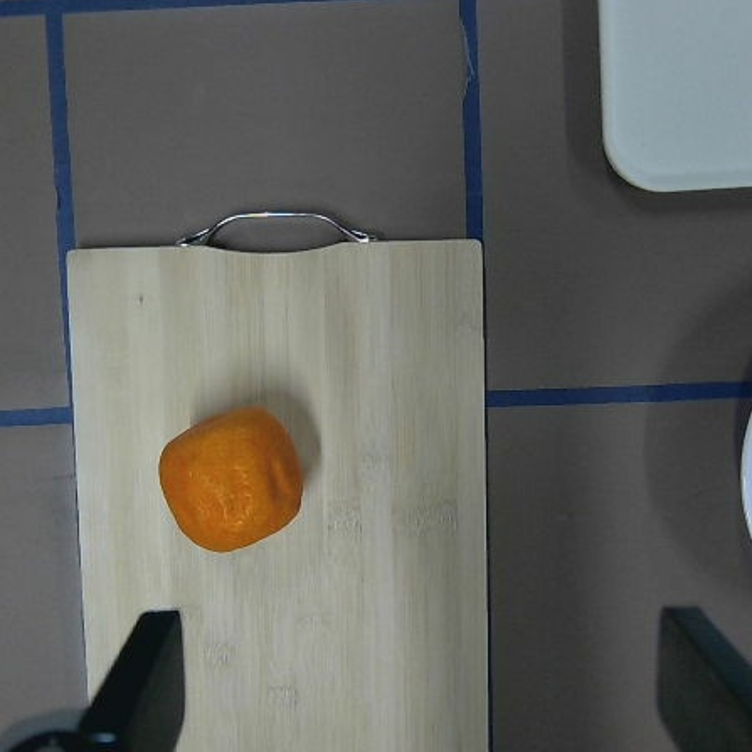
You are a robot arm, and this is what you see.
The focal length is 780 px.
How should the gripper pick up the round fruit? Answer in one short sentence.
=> Close the jaws gently around its sides so the soft fruit isn't crushed.
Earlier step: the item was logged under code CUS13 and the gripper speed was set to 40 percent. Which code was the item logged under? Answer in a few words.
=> Code CUS13
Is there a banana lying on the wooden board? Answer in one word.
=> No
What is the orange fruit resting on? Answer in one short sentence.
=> The orange fruit is resting on a light wooden cutting board.
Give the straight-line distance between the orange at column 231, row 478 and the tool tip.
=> About 9.6 inches from the orange at column 231, row 478.
